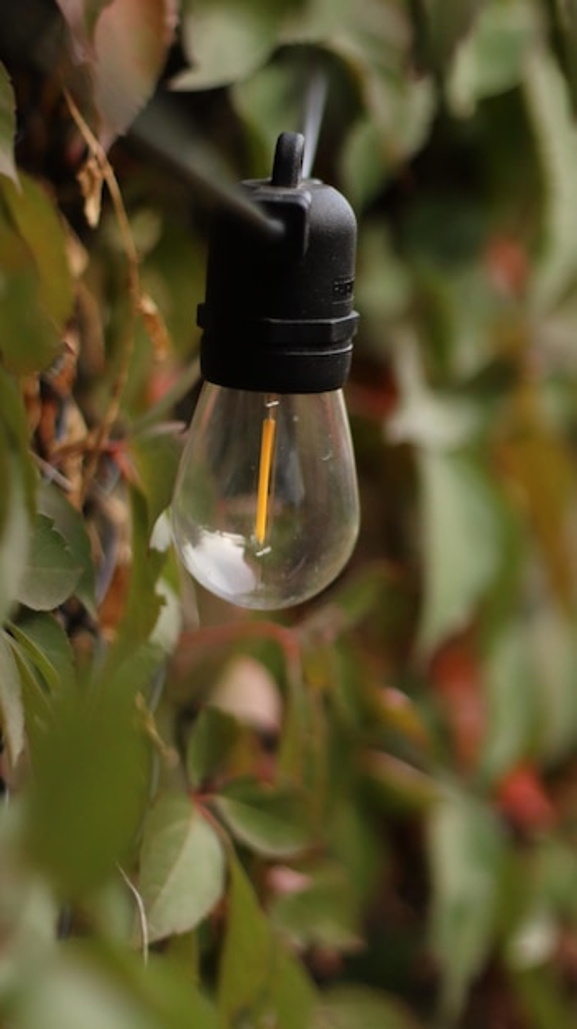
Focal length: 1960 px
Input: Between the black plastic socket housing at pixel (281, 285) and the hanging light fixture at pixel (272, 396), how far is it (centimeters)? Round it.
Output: Roughly 4cm in a straight line.
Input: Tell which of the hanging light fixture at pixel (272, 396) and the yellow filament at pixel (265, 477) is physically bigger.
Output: It'd be the hanging light fixture.
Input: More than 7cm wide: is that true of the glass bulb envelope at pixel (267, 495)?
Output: nope
